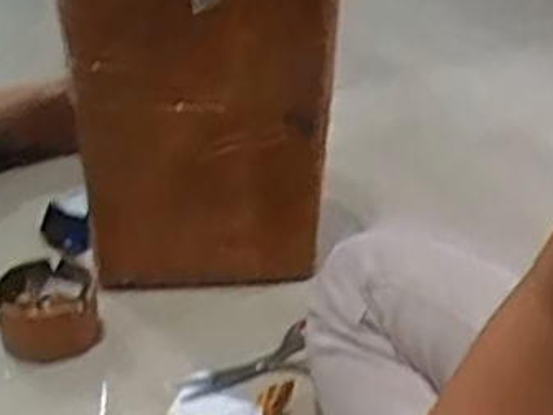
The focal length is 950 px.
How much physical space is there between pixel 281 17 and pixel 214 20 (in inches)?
2.30

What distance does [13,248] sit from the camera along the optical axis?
862mm

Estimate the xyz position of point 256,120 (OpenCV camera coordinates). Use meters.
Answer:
(-0.016, -0.070, 0.763)

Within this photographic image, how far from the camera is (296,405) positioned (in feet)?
2.259

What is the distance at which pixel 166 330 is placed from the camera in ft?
2.560

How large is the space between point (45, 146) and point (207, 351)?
33.6 centimetres

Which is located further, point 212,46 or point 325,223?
point 325,223

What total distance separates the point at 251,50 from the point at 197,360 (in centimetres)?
25.8

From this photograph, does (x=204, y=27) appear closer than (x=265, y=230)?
Yes

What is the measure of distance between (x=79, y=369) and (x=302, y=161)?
25.0cm

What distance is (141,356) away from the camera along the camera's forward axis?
0.762m

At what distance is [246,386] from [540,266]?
32.6cm

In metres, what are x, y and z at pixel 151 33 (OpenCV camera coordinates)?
(-0.095, -0.132, 0.721)

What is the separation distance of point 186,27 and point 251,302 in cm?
24.4

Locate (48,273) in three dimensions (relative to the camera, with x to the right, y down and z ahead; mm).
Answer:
(-184, 53, 759)

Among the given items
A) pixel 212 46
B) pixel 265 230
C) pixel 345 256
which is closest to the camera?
pixel 345 256

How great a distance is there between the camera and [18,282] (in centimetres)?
73.8

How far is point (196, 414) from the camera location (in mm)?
684

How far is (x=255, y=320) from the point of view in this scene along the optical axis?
813 millimetres

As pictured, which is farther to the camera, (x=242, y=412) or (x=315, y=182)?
(x=315, y=182)

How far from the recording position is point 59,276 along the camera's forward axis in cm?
75.7

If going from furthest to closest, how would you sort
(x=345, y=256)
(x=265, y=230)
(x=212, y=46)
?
1. (x=265, y=230)
2. (x=212, y=46)
3. (x=345, y=256)

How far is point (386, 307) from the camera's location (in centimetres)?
59.7
